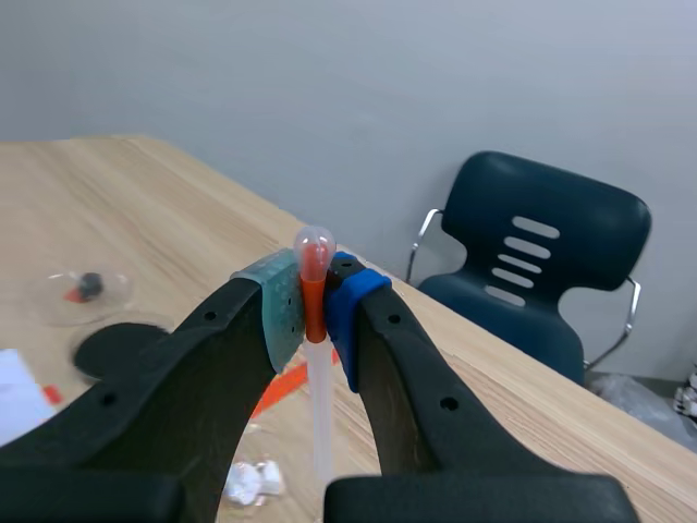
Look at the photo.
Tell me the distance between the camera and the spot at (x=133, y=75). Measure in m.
0.971 m
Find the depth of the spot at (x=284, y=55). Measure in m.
0.963 m
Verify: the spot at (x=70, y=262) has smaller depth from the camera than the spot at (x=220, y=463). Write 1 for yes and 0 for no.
0
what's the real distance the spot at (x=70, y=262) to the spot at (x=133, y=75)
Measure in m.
0.696 m
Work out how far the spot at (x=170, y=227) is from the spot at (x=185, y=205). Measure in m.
0.073 m
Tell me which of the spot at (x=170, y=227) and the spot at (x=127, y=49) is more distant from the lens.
The spot at (x=127, y=49)
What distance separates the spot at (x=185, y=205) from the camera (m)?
0.630 m
